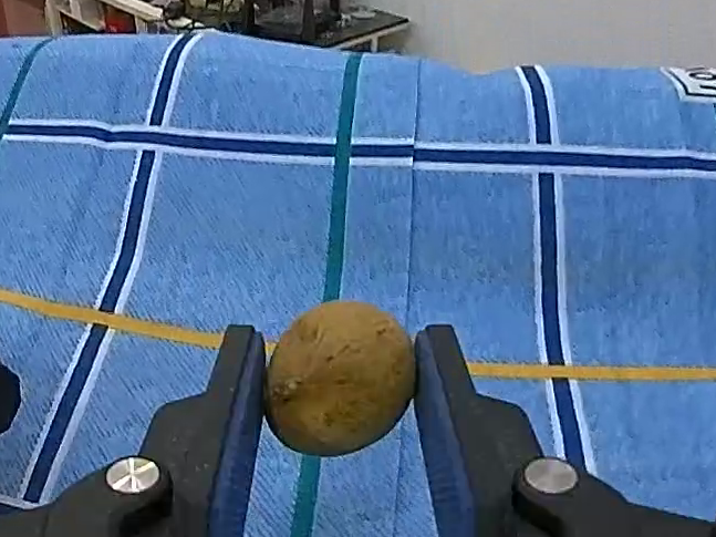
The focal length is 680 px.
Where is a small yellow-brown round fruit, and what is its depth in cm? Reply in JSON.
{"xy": [340, 379], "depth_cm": 10.8}
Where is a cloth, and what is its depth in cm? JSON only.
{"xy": [635, 229], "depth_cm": 22.4}
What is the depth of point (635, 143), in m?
0.235
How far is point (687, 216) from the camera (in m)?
0.222
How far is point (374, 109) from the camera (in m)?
0.260
